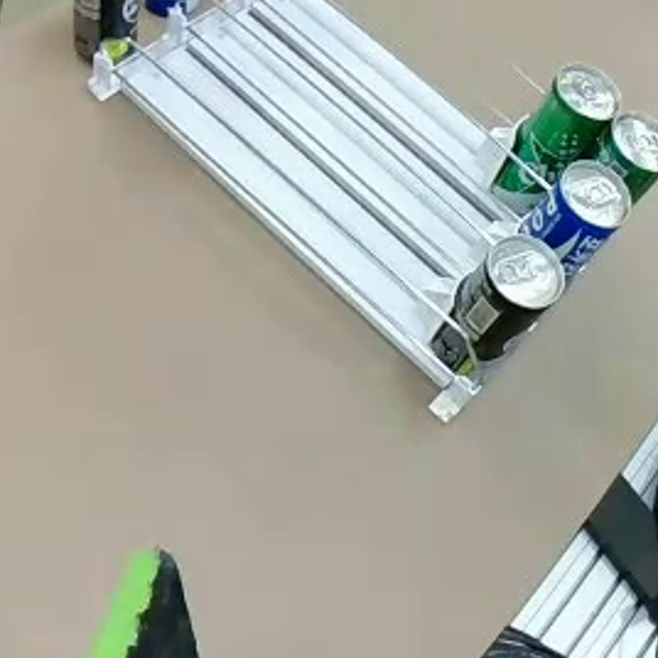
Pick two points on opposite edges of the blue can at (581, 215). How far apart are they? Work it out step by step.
Physical size ≈ 4.6 cm
Endpoints: (552, 190), (606, 237)
Apparent size = sqrt((606 - 552)^2 + (237 - 190)^2) = 72 px
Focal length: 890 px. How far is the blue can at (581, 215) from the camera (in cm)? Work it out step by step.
Distance from the camera = focal length * physical size / apparent size = 890 * 4.6 / 72 = 56.9 cm
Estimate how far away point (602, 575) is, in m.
0.753
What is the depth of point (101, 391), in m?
0.564
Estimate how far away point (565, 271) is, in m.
0.606
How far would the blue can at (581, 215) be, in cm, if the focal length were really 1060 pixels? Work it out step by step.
Distance from the camera = focal length * physical size / apparent size = 1060 * 4.6 / 72 = 67.7 cm
